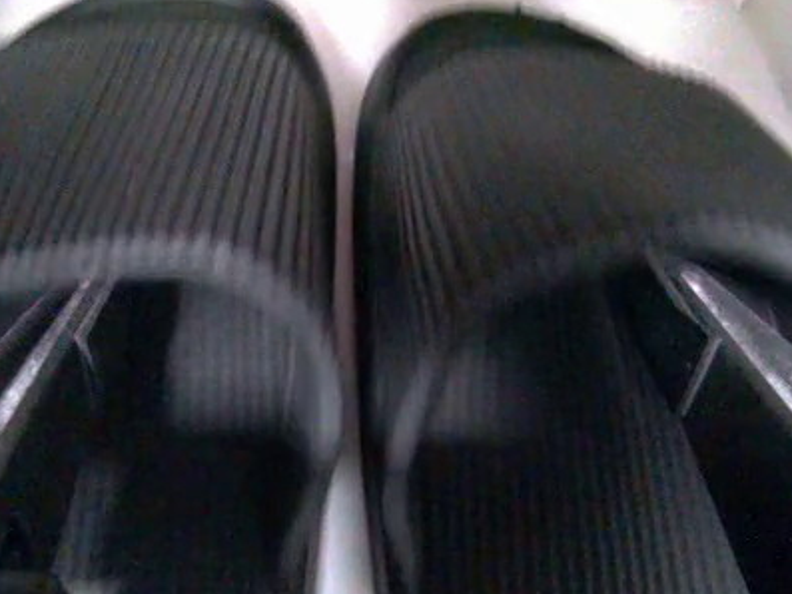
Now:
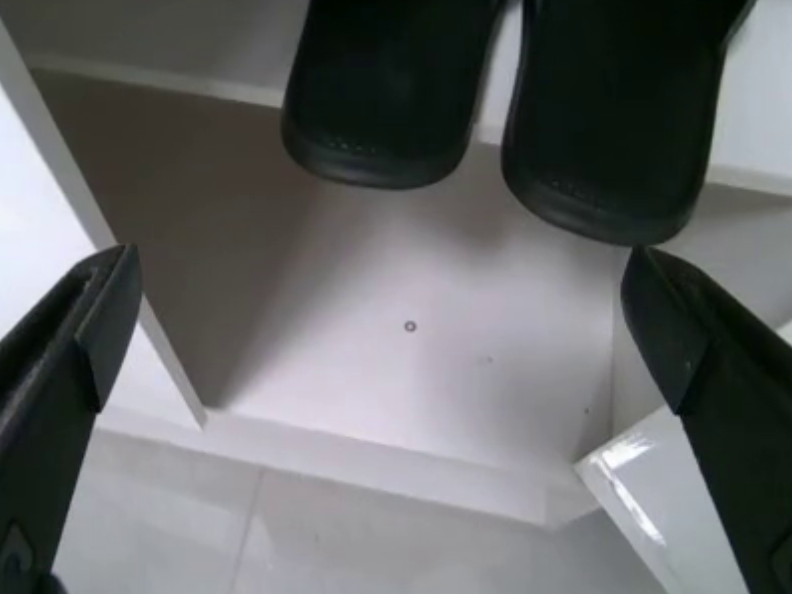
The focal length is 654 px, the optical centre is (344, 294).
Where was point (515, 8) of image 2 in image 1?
[325, 503]
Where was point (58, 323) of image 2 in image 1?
on the gripper
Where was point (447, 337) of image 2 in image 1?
out of view
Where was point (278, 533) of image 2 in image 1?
out of view
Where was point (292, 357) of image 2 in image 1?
out of view
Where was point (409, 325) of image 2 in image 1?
out of view
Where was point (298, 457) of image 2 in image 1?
out of view
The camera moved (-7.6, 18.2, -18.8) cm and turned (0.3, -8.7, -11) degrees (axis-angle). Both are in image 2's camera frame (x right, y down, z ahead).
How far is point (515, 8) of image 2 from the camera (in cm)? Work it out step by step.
Same point in image 1: (325, 503)
Lens distortion: small
Corrected for the turn = (325, 503) rotated by (-0.3, 8.7, 11) degrees = (384, 509)
Disparity in y = 509 − 8 = 501 px
Pixels from centre = 509 − 294 = 215 px
Depth = (focal length × move down − pixels from centre × move ahead) ÷ disparity = (654 × 18.2 − 215 × (-18.8)) ÷ 501 = (11902.8 − (-4042)) ÷ 501 = 15944.8 ÷ 501 = 31.8 cm
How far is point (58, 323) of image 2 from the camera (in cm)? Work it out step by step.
Same point in image 1: it moves with the camera, so can't triangulate
Depth by eye ≈ 10.6 cm
